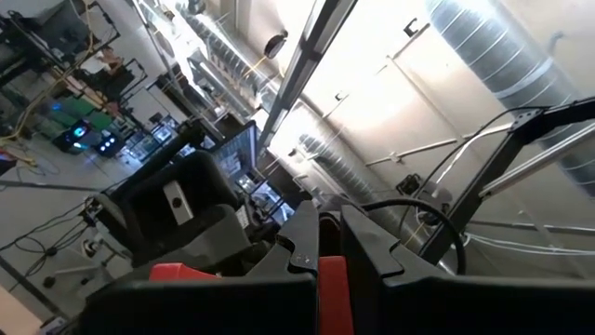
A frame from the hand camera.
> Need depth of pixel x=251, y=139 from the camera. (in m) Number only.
1.21
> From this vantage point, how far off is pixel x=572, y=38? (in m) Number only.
1.48
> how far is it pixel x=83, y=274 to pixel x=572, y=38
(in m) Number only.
3.57
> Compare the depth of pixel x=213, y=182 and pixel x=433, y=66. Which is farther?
pixel x=433, y=66
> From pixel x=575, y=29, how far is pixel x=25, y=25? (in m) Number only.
4.77
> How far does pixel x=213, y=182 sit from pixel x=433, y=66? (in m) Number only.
2.56
